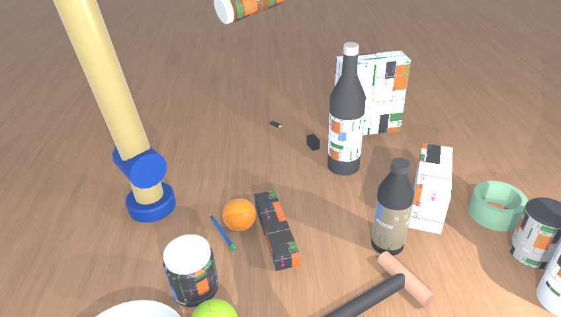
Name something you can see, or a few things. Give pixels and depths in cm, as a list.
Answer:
- block (313, 142): 105.0 cm
- box (432, 188): 78.1 cm
- hammer (386, 289): 69.6 cm
- jar (190, 270): 65.6 cm

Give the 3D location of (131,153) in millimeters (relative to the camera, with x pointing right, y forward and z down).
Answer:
(-281, 794, -9)

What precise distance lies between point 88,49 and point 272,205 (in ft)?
1.428

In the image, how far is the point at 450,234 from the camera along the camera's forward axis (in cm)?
82.1

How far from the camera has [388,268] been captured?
0.740 meters

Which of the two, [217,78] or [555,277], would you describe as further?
[217,78]

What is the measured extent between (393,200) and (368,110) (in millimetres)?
415

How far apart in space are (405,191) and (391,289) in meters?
0.164

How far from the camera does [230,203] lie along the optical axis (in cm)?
83.2

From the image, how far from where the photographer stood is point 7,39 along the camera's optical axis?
1830mm

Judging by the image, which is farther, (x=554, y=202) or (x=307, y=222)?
(x=307, y=222)

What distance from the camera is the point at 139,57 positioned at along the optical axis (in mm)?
1611

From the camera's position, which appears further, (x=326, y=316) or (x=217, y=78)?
(x=217, y=78)

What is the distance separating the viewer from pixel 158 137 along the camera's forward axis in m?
1.146

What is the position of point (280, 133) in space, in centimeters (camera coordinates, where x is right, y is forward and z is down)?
(0.1, 114.0, -6.9)

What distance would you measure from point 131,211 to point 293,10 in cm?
145.9

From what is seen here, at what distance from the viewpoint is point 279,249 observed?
75.7cm

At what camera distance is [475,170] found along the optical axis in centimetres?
98.0
